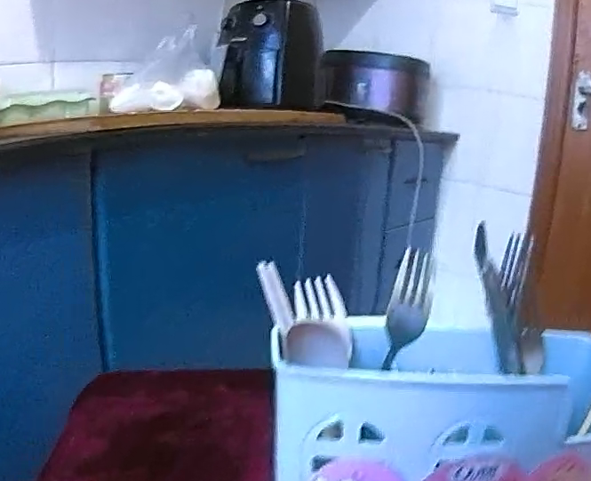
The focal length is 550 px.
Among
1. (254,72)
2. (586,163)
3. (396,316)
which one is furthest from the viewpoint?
(586,163)

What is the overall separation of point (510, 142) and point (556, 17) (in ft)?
1.396

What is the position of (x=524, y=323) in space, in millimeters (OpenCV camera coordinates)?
(125, 41, 281)

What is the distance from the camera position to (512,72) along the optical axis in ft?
4.953

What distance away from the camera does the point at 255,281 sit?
965 mm

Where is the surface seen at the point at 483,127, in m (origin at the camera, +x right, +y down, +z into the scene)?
(0.552, -0.367, 1.588)

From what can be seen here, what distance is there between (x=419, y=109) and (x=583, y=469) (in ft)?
4.524

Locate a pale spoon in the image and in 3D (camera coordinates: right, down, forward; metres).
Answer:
(317, 339), at (0.009, 0.040, 0.222)

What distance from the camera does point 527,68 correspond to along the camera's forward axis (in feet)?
4.863

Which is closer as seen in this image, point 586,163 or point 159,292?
point 159,292

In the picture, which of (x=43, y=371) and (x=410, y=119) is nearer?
(x=43, y=371)

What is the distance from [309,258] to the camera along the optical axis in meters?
1.106

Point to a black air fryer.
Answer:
(273,50)

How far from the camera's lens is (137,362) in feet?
2.470

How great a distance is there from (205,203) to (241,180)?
0.086m

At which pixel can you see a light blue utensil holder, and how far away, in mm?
(428,468), 239 mm

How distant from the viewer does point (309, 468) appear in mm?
242

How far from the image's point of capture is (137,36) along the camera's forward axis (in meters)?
1.245

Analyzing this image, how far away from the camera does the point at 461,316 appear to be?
67.46 inches

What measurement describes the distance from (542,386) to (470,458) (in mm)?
49
